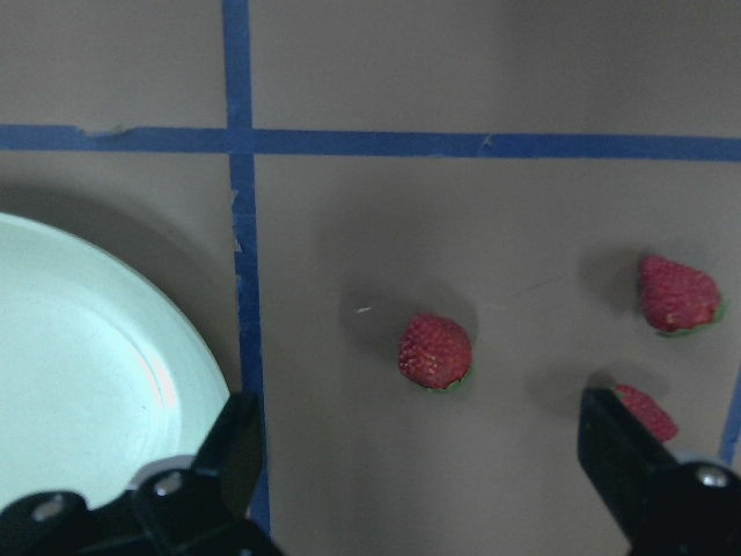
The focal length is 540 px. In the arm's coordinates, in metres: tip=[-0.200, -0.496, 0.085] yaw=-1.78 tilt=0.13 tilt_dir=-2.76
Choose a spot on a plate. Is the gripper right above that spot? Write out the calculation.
Plate: pixel (114, 387)
Where the gripper would land: (395, 303)
Error right in the picture ≈ -0.125 m
Error up in the picture ≈ -0.032 m
Picture right, in the arm's axes = (cos(yaw), sin(yaw)) = (cos(-1.78), sin(-1.78)) = (-0.208, -0.978)
Picture up, in the arm's axes = (-sin(yaw), cos(yaw)) = (0.978, -0.208)
Move = error right × picture right + error up × picture up = -0.125 × (-0.208, -0.978) + (-0.032) × (0.978, -0.208) = (-0.005, 0.129) m
New position = tip + move = (-0.200, -0.496) + (-0.005, 0.129) = (-0.205, -0.367) m
Length of the move = √((-0.005)² + 0.129²) = 0.129 m
Lined up (within 0.02 m)? 0.129 ≥ 0.02, so no
